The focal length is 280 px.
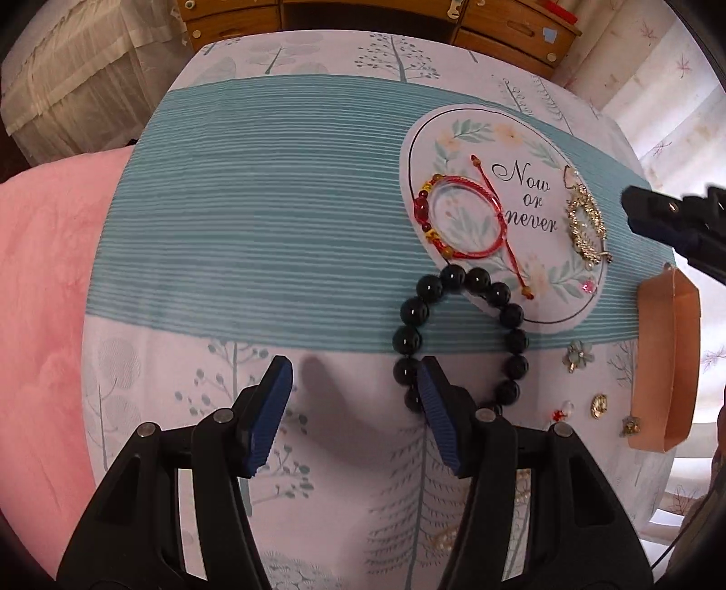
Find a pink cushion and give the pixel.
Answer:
(40, 294)

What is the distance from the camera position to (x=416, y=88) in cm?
20.2

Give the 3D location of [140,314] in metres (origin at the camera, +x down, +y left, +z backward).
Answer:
(0.019, 0.137, -0.137)

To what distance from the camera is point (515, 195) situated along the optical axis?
177 mm

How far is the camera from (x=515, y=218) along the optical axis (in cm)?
17.1

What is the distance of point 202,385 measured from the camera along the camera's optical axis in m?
0.131

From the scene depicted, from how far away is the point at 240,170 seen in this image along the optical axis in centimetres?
16.7

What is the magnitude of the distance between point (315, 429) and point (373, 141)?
187 millimetres

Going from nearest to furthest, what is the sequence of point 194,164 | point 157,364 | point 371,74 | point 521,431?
1. point 521,431
2. point 157,364
3. point 194,164
4. point 371,74

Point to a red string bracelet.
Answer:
(463,218)

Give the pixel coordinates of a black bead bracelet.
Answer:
[512, 317]

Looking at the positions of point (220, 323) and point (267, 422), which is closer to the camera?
point (267, 422)

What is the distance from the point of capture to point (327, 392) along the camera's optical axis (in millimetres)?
136

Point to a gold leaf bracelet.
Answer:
(585,223)

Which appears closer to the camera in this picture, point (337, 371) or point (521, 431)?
point (521, 431)

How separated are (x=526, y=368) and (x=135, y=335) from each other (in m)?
0.239

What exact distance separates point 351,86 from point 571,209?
0.216 meters

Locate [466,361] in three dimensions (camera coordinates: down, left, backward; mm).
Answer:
(43, -62, -144)

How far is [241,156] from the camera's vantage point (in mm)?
170

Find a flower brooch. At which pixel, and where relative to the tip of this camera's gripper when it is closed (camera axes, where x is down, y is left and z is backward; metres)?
[579, 356], offset (0.017, -0.162, -0.018)

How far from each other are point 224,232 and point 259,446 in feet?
0.413

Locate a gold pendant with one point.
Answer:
(598, 404)

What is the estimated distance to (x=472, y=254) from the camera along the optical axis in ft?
0.526
